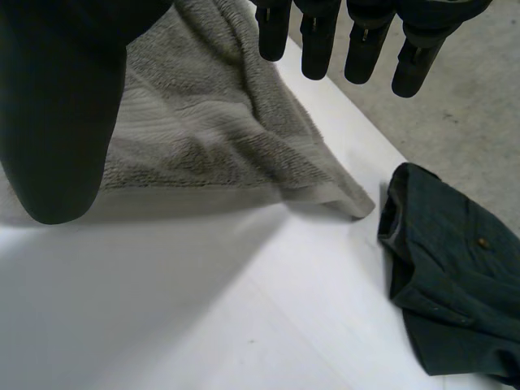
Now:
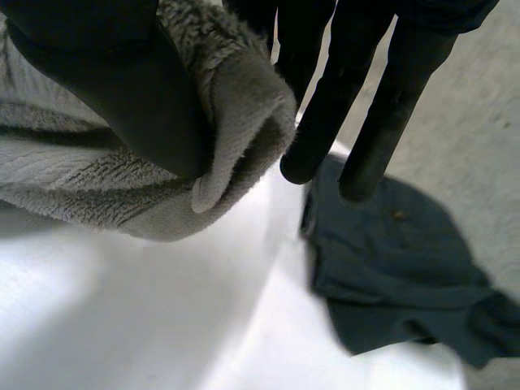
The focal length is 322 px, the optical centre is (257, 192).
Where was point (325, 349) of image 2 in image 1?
[402, 361]
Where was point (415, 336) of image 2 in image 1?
[504, 371]
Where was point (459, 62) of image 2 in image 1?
out of view
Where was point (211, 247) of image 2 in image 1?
[302, 231]
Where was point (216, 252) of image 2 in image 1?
[306, 237]
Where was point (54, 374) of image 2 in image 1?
[168, 315]
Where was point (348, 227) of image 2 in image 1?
[434, 242]
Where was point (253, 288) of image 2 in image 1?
[338, 281]
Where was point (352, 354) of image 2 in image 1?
[428, 374]
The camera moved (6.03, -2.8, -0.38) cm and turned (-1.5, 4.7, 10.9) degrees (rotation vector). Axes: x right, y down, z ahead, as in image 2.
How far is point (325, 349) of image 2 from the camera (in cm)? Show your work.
Match in image 1: (402, 361)
Lens distortion: small
Without the rotation = (402, 361) rotated by (1.5, -4.7, -10.9) degrees = (397, 318)
Parallax in x = 397 − 325 = 72 px
Pixels from centre = 397 − 257 = 140 px
Depth = (focal length × move right − pixels from centre × move ahead) ÷ parallax = (322 × 6.03 − 140 × (-0.38)) ÷ 72 = (1941.66 − (-53.2)) ÷ 72 = 1994.86 ÷ 72 = 27.7 cm
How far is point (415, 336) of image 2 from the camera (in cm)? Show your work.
Match in image 1: (504, 371)
Lens distortion: small
Without the rotation = (504, 371) rotated by (1.5, -4.7, -10.9) degrees = (488, 306)
Parallax in x = 488 − 415 = 73 px
Pixels from centre = 488 − 257 = 231 px
Depth = (focal length × move right − pixels from centre × move ahead) ÷ parallax = (322 × 6.03 − 231 × (-0.38)) ÷ 73 = (1941.66 − (-87.78)) ÷ 73 = 2029.44 ÷ 73 = 27.8 cm
